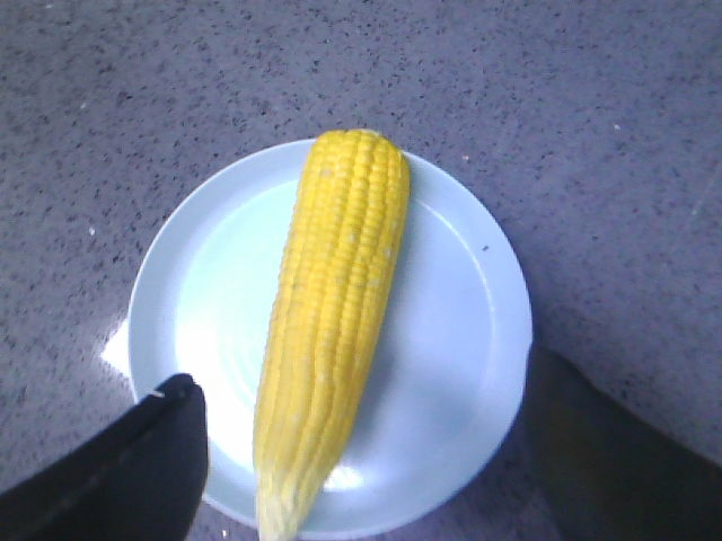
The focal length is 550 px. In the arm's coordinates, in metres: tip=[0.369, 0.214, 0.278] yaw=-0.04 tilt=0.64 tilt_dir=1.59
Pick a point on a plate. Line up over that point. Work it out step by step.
Plate: pixel (442, 397)
Going straight down, the gripper lands at: (385, 414)
Error right in the picture ≈ 0.027 m
Error up in the picture ≈ 0.007 m
Picture right, in the arm's axes = (cos(yaw), sin(yaw)) = (cos(-0.04), sin(-0.04)) = (0.999, -0.040)
Picture up, in the arm's axes = (-sin(yaw), cos(yaw)) = (0.040, 0.999)
Move = error right × picture right + error up × picture up = 0.027 × (0.999, -0.040) + 0.007 × (0.040, 0.999) = (0.027, 0.006) m
Goal = tip + move = (0.369, 0.214) + (0.027, 0.006) = (0.396, 0.220) m
Length of the move = √(0.027² + 0.006²) = 0.028 m
Lined up to begin with (within 0.02 m)? 0.028 ≥ 0.02, so no
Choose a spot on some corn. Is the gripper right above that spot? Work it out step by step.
Corn: pixel (352, 196)
Going straight down, the gripper lands at: (385, 414)
Error right in the picture ≈ -0.010 m
Error up in the picture ≈ 0.088 m
Picture right, in the arm's axes = (cos(yaw), sin(yaw)) = (cos(-0.04), sin(-0.04)) = (0.999, -0.040)
Picture up, in the arm's axes = (-sin(yaw), cos(yaw)) = (0.040, 0.999)
Move = error right × picture right + error up × picture up = -0.010 × (0.999, -0.040) + 0.088 × (0.040, 0.999) = (-0.006, 0.088) m
Goal = tip + move = (0.369, 0.214) + (-0.006, 0.088) = (0.363, 0.302) m
Length of the move = √((-0.006)² + 0.088²) = 0.088 m
Lined up (within 0.02 m)? 0.088 ≥ 0.02, so no
